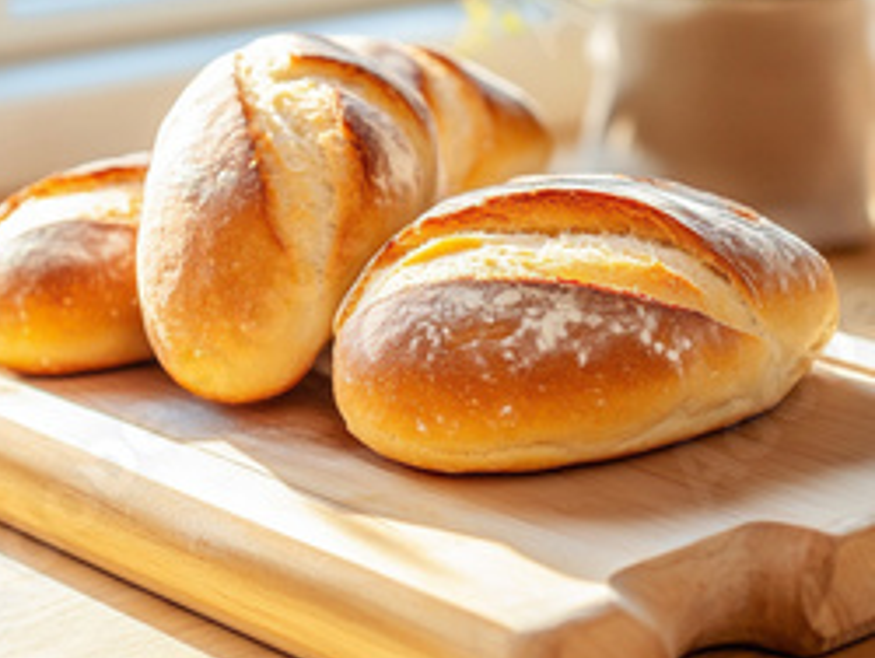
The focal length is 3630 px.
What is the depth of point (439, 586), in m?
1.04
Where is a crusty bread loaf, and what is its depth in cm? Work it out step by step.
Location: (575, 323)
Edges: (334, 362), (834, 288)
Span in the image = sqrt((834 - 334)^2 + (362 - 288)^2) = 505 px
Real span: about 15.5 cm
Distance = focal length * real span / span in the image = 3630 * 15.5 / 505 = 111.4 cm
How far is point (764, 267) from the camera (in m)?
1.15
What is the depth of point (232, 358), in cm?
115.9
